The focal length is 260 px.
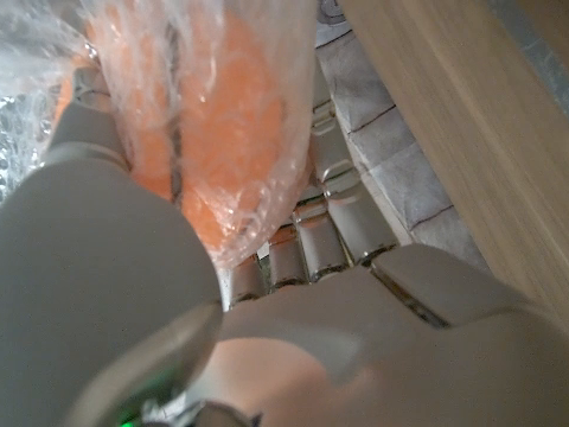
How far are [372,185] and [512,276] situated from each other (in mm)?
217

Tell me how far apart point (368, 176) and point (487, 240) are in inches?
7.35

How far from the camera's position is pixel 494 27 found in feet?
0.772

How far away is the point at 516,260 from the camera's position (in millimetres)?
363

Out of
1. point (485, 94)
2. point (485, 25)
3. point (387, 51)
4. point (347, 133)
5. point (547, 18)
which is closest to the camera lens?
point (547, 18)

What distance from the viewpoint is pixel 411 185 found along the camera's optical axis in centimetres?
47.5

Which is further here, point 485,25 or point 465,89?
point 465,89

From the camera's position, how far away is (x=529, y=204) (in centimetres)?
29.6

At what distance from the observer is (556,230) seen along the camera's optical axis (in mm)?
278

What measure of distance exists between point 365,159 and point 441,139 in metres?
0.120

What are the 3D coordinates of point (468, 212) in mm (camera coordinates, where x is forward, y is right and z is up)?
(426, 269, 0)

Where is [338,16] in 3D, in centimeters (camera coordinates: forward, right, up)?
(54.0, 10.1, 35.3)

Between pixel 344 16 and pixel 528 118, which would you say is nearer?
pixel 528 118

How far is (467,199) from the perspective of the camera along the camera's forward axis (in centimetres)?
41.1

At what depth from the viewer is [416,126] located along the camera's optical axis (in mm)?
454

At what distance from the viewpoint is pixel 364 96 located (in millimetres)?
511

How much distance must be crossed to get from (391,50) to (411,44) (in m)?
0.062

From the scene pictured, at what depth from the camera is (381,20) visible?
403 mm

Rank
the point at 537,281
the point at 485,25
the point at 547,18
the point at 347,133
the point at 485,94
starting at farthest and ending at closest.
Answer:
the point at 347,133, the point at 537,281, the point at 485,94, the point at 485,25, the point at 547,18

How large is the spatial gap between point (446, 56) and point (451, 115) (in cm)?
6.8

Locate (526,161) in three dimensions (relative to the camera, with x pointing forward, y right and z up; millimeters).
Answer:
(272, 220, 43)

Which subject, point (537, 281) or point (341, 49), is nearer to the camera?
point (537, 281)

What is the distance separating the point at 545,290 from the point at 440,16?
0.301 metres
